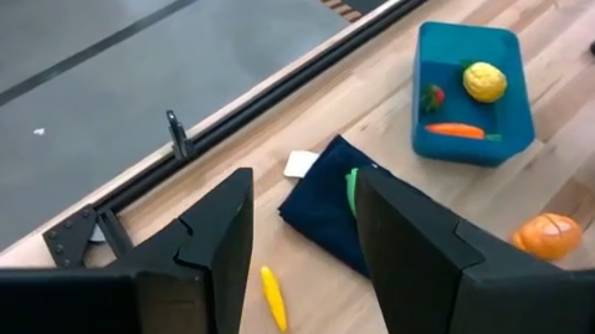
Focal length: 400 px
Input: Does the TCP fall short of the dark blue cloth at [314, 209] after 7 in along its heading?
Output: yes
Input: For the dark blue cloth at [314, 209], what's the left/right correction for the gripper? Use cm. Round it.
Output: right: 4 cm
